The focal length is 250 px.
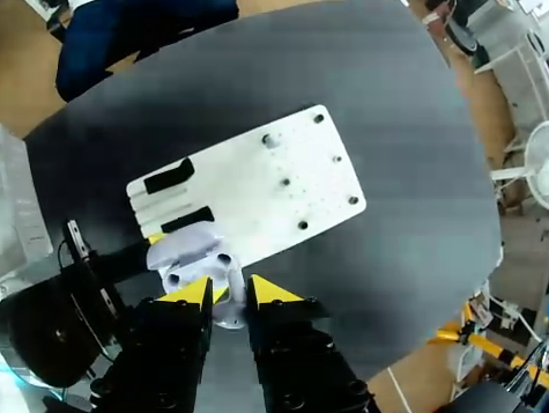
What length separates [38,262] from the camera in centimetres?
26.5

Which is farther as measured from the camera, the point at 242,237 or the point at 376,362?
the point at 376,362

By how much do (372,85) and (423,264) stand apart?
1.026ft

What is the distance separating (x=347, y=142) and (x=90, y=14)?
89.8 centimetres

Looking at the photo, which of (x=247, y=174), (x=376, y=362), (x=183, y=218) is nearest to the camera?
(x=183, y=218)

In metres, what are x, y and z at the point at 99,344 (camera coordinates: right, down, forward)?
(-0.121, 0.105, 0.124)

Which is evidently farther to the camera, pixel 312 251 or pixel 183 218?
pixel 312 251

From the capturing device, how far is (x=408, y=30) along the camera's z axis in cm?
36.2

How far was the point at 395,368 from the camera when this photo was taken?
1.330 ft

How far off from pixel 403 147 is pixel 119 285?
0.488 metres

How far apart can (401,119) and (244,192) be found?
0.939 feet

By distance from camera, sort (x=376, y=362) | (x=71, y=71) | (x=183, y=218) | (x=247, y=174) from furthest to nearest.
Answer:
(x=71, y=71) → (x=376, y=362) → (x=247, y=174) → (x=183, y=218)

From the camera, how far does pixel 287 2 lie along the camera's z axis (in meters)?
1.080

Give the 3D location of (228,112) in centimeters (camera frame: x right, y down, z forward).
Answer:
(-6.1, -12.7, 31.1)

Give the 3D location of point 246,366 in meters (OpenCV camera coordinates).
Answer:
(-0.034, 0.252, 0.324)

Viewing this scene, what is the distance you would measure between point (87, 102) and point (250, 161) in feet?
0.926

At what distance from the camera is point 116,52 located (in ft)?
1.804

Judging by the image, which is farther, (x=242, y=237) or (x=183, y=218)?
(x=242, y=237)

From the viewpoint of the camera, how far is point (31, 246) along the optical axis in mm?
219

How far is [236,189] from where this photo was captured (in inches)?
12.12

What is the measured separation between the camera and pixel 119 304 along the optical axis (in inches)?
5.89

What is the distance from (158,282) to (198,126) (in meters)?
0.224

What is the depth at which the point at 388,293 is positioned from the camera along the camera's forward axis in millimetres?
356
